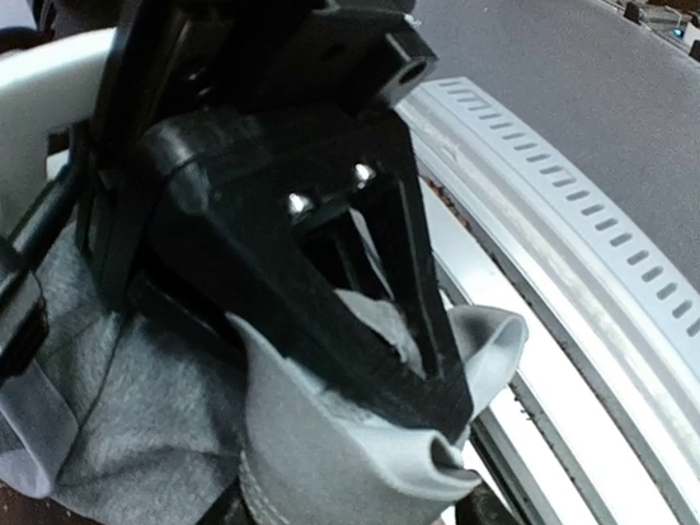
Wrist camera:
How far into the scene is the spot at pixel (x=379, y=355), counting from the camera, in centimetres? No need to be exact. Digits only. 8
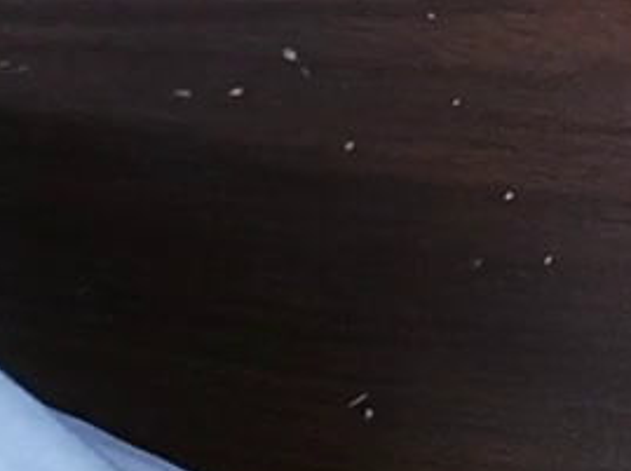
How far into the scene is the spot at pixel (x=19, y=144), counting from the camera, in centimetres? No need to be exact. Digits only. 18
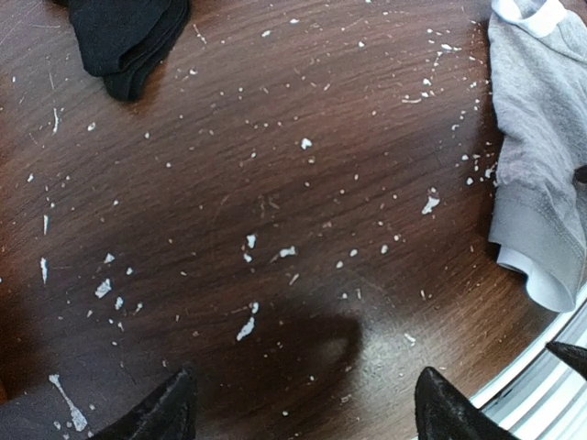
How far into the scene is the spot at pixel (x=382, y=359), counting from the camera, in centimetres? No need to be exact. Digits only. 13
